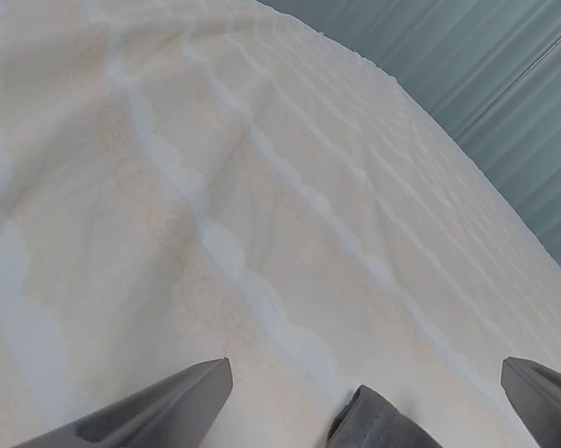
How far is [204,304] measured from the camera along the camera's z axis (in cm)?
10.6

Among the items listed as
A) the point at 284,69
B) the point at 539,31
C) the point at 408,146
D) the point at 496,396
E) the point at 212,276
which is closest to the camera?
the point at 212,276

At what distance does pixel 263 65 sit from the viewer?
0.293 metres

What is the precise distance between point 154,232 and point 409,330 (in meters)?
0.132

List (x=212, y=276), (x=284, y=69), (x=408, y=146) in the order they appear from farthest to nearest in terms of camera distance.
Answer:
1. (x=408, y=146)
2. (x=284, y=69)
3. (x=212, y=276)

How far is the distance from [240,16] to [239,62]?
0.110 metres

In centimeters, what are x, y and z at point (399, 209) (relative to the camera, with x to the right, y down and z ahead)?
(10.0, -1.3, 24.2)

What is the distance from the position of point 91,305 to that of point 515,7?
5.174 ft

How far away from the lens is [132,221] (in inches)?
4.35

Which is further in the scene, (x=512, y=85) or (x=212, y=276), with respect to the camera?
(x=512, y=85)

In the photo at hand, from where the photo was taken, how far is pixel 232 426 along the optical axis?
0.273ft

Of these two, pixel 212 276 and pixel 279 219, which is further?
pixel 279 219

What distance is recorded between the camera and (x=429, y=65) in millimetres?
1150

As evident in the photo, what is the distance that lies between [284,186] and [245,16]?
28.0 centimetres

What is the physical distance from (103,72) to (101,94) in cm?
2.4

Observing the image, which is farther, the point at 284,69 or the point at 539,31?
the point at 539,31

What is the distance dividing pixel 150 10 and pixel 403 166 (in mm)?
302

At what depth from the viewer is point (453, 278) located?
0.704 ft

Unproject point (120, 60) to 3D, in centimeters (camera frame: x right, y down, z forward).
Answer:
(-10.2, -9.6, 16.6)

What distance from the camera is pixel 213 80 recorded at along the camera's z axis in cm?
21.4

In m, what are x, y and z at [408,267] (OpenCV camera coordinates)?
(0.085, 0.030, 0.189)

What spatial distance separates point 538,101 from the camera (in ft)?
2.874

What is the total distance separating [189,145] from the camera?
0.155 m
